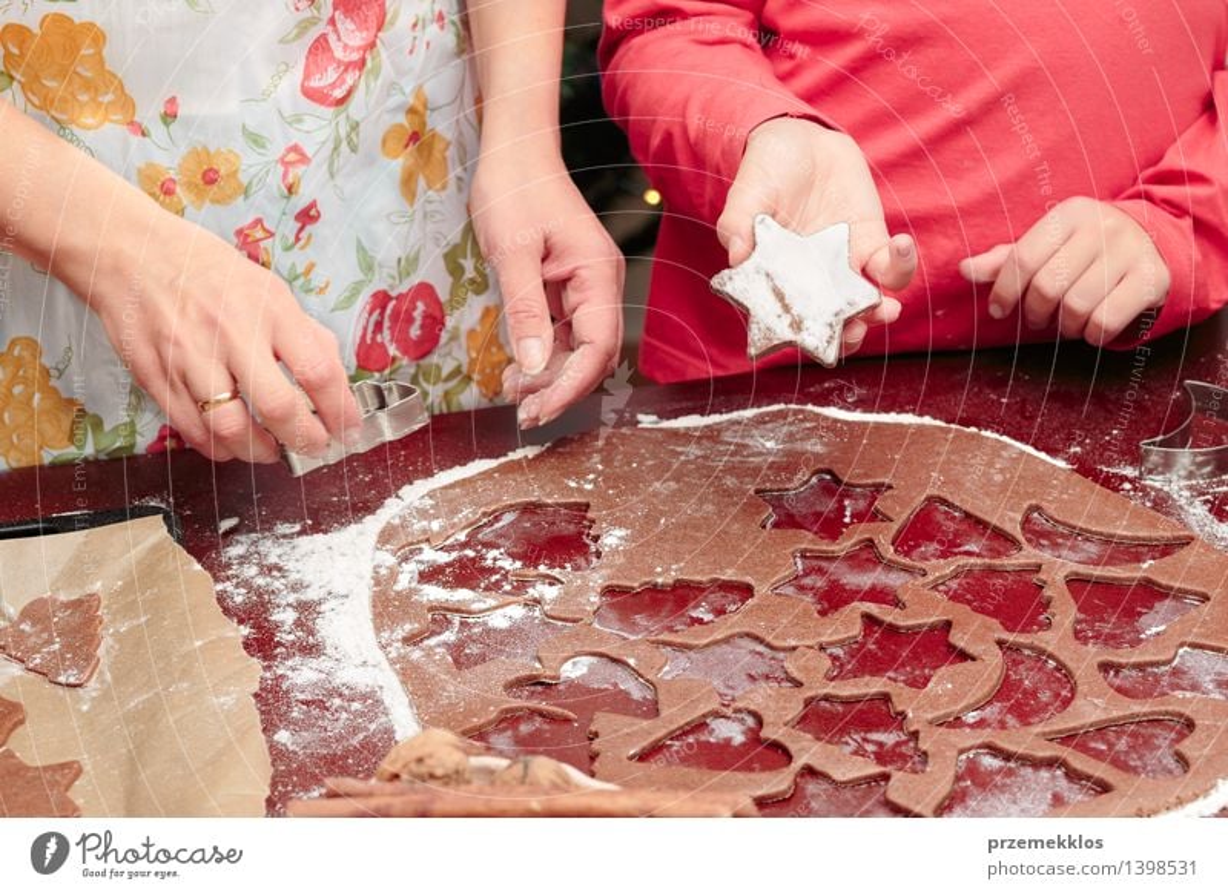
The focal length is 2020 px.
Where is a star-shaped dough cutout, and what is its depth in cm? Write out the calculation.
Location: (797, 290)
Edges: (717, 273), (877, 306)
Size in pixels = √((877 - 717)² + (306 - 273)²) = 163 px
True size ≈ 7.6 cm
Depth = focal length · true size / size in pixels = 2020 · 7.6 / 163 = 94.2 cm
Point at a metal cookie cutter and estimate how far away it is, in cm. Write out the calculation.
Location: (376, 424)
Edges: (290, 471), (419, 393)
Size in pixels = √((419 - 290)² + (471 - 393)²) = 151 px
True size ≈ 7.4 cm
Depth = focal length · true size / size in pixels = 2020 · 7.4 / 151 = 99.0 cm
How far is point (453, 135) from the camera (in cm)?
104.7
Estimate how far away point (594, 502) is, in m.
0.97
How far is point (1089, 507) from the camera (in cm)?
95.3
